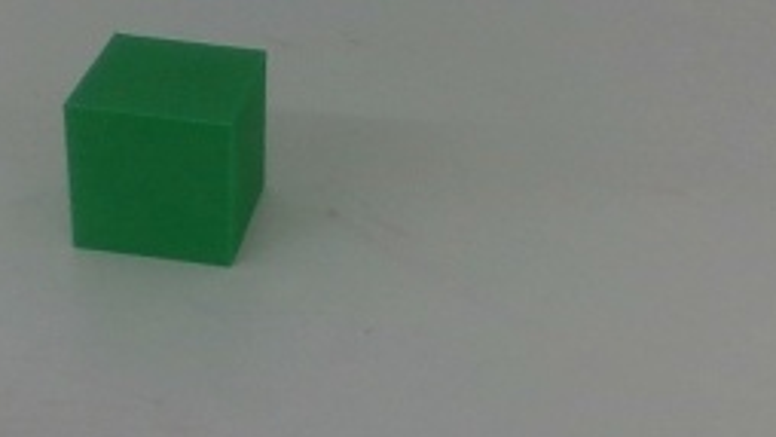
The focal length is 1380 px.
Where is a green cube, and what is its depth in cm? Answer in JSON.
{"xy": [166, 142], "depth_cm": 39.5}
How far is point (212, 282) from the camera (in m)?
0.406
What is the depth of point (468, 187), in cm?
46.5
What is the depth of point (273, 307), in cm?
39.8
